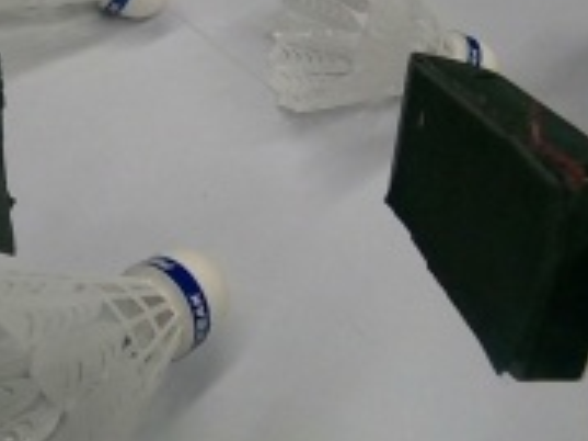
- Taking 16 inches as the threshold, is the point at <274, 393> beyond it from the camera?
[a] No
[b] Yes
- a
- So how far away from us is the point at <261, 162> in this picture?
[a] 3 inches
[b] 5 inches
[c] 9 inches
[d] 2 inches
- c
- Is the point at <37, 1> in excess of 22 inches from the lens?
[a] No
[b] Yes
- a
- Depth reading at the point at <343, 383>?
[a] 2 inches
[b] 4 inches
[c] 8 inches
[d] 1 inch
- c
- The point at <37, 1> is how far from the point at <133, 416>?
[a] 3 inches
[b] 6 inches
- b
